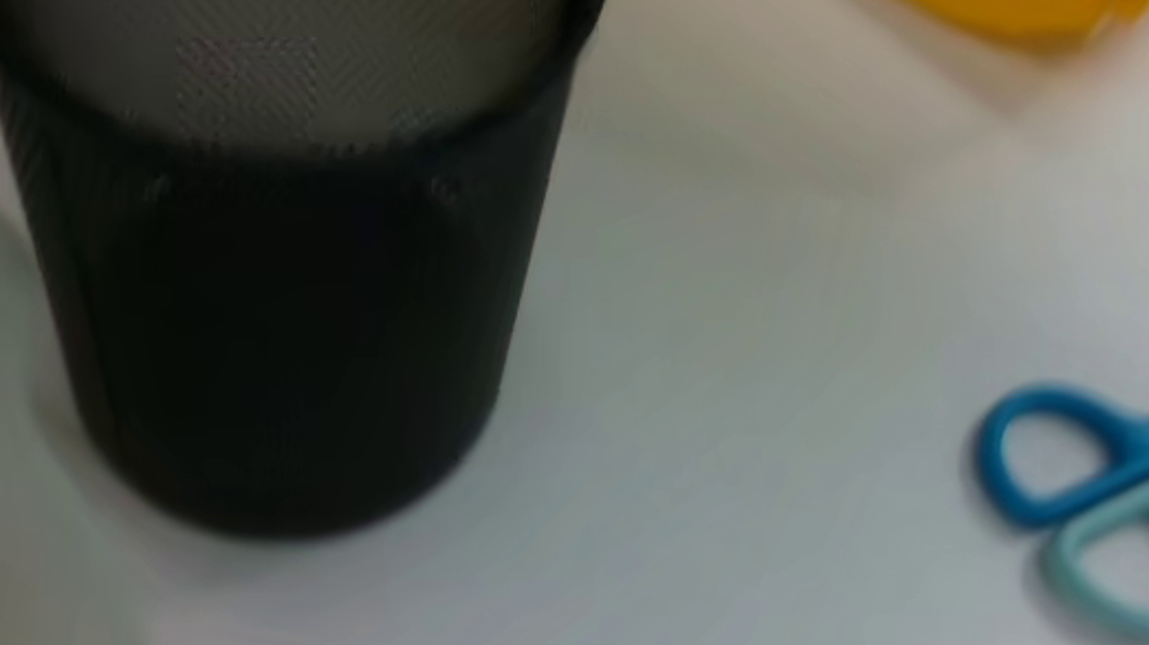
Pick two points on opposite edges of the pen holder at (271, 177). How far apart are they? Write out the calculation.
Actual size ≈ 7.0 cm
Edge pixels: (7, 147), (555, 147)
Size in the image = 555 - 7 = 548 px
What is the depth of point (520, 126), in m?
0.164
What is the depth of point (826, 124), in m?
0.310
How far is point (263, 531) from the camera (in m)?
0.231
